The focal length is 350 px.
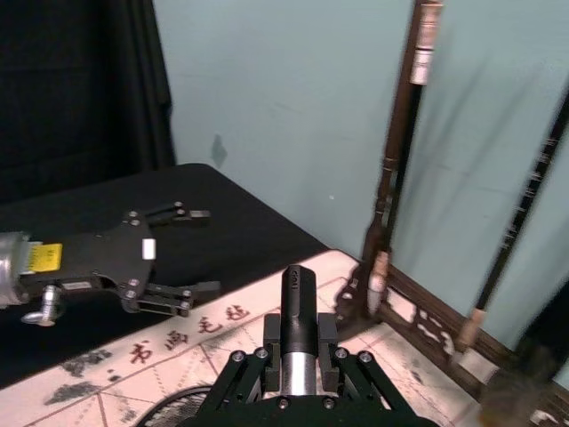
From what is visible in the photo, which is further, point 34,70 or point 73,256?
point 34,70

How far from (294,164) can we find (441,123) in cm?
23.9

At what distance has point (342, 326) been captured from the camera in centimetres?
37.6

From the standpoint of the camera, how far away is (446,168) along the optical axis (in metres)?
0.354

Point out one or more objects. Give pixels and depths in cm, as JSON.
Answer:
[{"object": "marker", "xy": [299, 298], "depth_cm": 16.5}]

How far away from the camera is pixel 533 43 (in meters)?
0.270

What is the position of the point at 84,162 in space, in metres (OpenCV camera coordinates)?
(-0.499, -0.129, 0.874)

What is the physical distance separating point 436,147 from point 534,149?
0.086m

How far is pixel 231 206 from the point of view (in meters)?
0.619

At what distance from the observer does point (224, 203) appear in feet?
2.063

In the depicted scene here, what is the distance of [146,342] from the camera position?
0.370m

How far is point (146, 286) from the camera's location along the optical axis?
0.293 meters

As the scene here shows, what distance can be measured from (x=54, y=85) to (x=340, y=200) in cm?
70.8

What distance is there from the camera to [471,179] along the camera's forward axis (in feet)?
1.109

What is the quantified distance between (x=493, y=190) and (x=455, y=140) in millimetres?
60

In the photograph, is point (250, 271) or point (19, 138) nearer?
point (250, 271)

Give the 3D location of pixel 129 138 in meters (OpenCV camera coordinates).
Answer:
(-0.382, -0.187, 0.869)

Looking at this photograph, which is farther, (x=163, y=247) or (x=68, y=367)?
(x=163, y=247)
